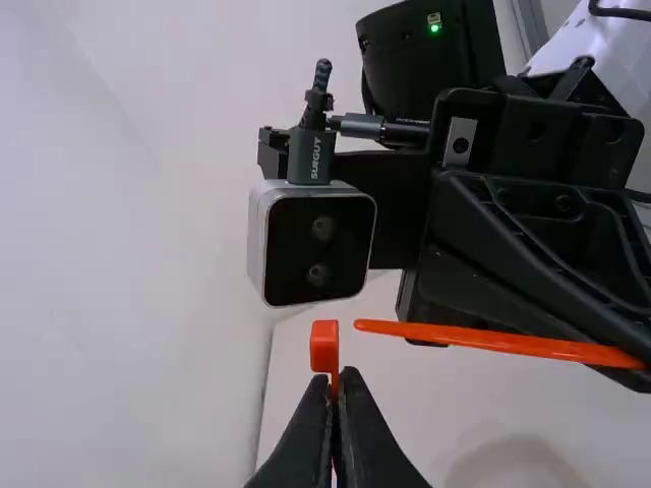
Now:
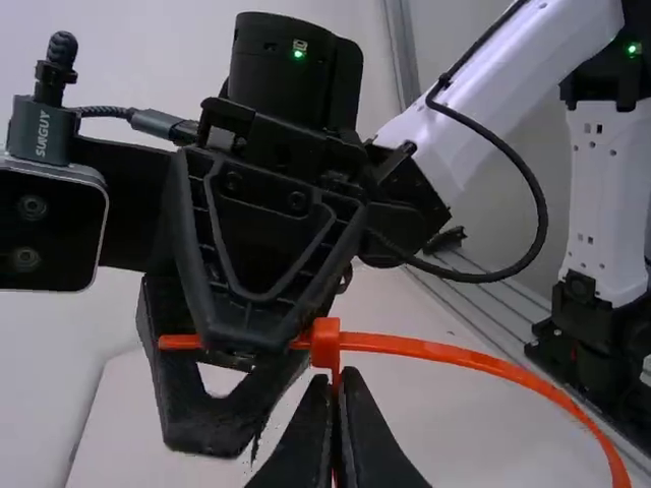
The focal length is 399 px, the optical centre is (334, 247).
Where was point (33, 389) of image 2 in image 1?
[227, 346]
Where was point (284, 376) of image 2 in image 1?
moved
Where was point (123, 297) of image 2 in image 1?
hidden
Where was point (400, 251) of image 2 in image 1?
moved
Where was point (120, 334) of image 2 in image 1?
hidden
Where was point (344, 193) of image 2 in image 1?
moved
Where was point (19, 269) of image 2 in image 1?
moved
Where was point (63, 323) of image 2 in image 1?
[238, 296]
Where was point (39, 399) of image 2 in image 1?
[232, 353]
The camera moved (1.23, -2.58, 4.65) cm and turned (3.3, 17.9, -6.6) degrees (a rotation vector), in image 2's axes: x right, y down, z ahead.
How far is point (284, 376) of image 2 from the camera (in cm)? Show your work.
Same point in image 1: it moved, so can't triangulate
Estimated depth ≈ 11.5 cm
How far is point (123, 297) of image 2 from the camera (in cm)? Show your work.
Same point in image 1: hidden, so can't triangulate
Estimated depth ≈ 83.5 cm
